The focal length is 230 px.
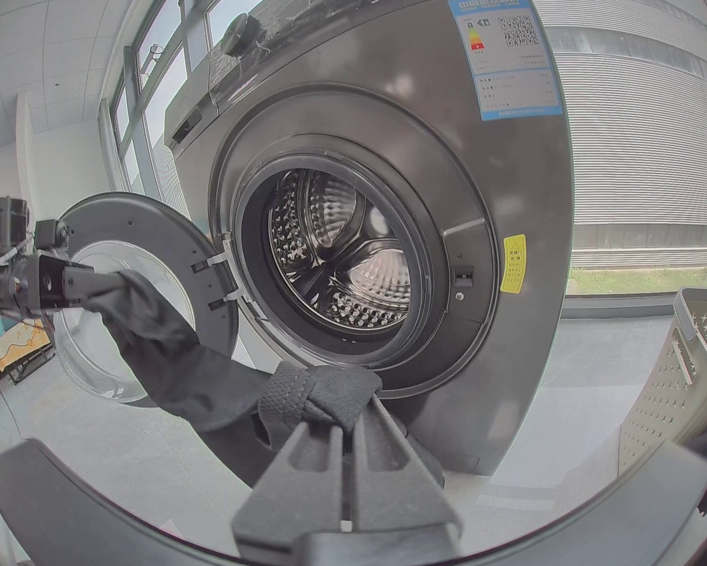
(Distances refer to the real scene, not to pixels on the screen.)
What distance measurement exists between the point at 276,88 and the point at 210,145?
6.40 inches

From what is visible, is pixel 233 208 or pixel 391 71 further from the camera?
pixel 233 208

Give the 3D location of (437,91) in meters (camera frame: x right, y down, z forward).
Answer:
(0.070, -0.150, 0.140)

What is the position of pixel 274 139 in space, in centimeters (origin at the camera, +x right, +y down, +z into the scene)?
(-9.6, -17.4, 23.7)

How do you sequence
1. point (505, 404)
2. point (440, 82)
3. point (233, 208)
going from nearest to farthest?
point (440, 82) → point (505, 404) → point (233, 208)

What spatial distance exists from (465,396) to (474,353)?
81 millimetres

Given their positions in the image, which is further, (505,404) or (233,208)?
(233,208)

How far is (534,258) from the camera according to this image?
0.550 feet

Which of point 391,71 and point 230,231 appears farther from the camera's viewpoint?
point 230,231

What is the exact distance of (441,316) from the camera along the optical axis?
24.9 centimetres

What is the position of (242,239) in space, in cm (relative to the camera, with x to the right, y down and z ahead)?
(-18.4, -7.0, 35.0)

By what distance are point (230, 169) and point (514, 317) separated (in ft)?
1.344

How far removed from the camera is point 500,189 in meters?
0.158

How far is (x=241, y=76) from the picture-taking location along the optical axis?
0.639ft

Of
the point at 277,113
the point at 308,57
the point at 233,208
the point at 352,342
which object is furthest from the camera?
the point at 352,342

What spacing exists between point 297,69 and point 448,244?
0.237m

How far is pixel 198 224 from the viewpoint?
1.295 ft

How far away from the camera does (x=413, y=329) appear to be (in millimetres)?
270

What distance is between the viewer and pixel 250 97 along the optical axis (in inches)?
8.23

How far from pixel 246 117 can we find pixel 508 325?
0.388m

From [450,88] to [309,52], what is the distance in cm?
14.4

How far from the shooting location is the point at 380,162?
7.90 inches

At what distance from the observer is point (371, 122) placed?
0.182 meters
